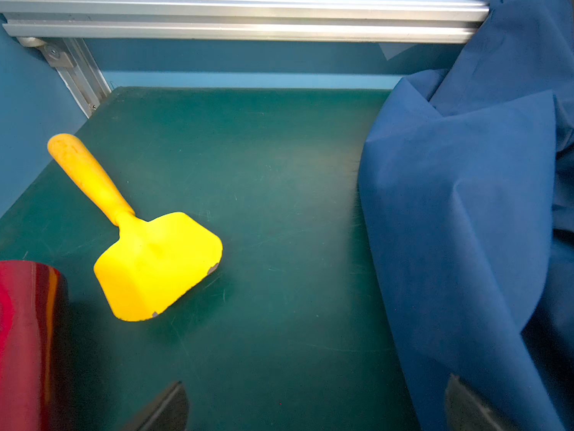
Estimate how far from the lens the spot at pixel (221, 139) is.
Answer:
298mm.
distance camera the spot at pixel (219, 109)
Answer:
339mm.
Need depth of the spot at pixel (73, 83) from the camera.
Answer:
387mm.
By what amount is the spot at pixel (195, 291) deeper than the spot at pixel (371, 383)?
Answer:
46mm.
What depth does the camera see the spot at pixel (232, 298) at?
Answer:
175mm.
